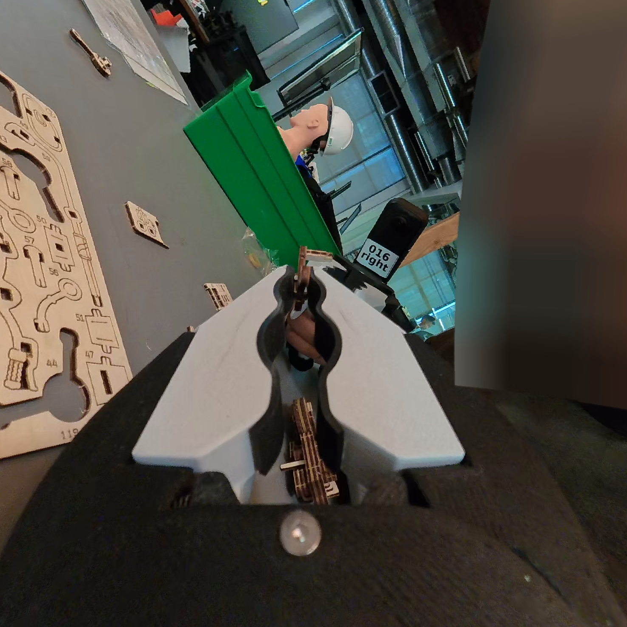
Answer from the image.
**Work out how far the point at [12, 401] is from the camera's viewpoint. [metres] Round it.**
I'd say 0.09 m.

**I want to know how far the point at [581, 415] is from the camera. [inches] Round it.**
9 in or so.

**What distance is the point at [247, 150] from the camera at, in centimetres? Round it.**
About 42 cm from the camera.

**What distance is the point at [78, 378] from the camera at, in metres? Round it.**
Maybe 0.11 m.

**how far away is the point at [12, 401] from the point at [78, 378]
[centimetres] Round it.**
Somewhere around 2 cm.

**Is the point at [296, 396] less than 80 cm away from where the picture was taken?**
yes

